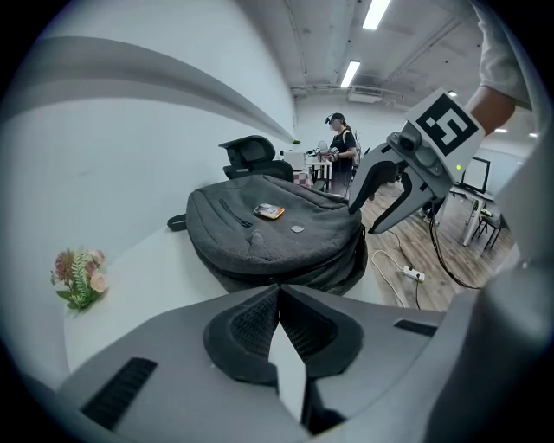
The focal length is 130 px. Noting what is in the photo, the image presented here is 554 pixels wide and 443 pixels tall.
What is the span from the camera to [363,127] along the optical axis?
10.543 ft

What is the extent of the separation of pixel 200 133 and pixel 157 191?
0.477 m

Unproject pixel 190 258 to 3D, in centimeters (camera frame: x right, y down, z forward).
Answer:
(-17.8, 7.5, 23.3)

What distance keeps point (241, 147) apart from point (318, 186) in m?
0.689

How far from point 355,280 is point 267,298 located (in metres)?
0.133

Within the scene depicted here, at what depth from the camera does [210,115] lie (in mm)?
726

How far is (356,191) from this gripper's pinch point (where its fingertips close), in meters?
0.156

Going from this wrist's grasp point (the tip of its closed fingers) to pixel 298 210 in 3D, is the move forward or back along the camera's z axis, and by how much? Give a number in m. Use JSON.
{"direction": "forward", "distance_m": 0.167}

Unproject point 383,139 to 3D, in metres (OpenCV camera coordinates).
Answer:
(3.472, -2.672, 3.145)

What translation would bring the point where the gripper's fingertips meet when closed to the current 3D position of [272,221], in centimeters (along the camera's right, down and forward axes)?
(-1.8, -5.2, 14.0)

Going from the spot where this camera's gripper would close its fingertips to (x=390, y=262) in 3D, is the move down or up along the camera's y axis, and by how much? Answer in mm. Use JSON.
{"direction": "down", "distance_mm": 340}

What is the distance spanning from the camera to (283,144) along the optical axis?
2786mm

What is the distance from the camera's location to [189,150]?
0.625m

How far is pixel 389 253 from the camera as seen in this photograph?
110.0 centimetres

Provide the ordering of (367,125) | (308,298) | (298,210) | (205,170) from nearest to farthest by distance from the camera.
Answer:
(308,298), (298,210), (205,170), (367,125)

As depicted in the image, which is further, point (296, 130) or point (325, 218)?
point (296, 130)

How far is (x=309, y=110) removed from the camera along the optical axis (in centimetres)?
349.6

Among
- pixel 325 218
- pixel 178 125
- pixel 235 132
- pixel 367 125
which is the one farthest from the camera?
pixel 367 125

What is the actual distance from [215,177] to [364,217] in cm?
214.7

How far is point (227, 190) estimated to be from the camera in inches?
14.40

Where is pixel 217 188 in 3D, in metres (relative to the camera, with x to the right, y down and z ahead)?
(-0.181, -0.101, 0.371)

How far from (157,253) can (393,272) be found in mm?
1491

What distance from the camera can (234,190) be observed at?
370 mm

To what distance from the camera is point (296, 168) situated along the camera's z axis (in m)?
1.662

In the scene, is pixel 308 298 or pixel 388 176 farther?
pixel 388 176

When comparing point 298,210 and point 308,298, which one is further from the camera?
point 298,210

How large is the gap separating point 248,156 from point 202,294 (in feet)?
2.218
